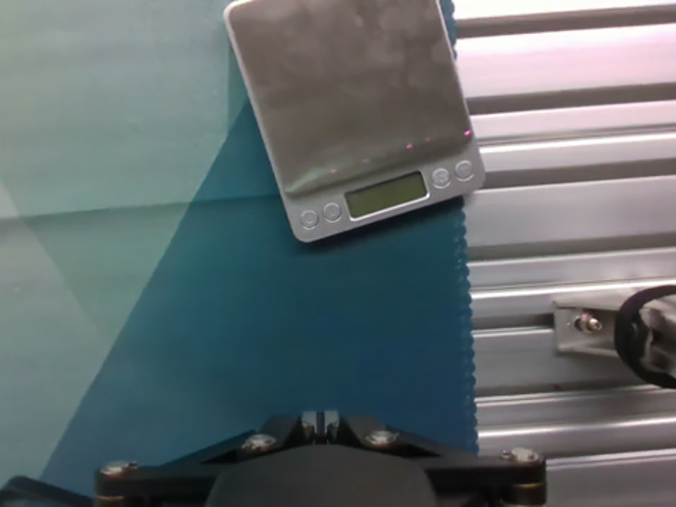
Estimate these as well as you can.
**Please report the distance between the lens and the spot at pixel 72,344. Measure in centimeters.**
34.7 centimeters

**Depth of the spot at pixel 185,342 from the viewer in centimeters?**
34.9 centimeters

**Say the depth of the spot at pixel 623,372. Measure in centimeters.**
36.2 centimeters

**Between the spot at pixel 348,183 and the spot at pixel 623,372, what's the distance in centimeters?**
18.9 centimeters

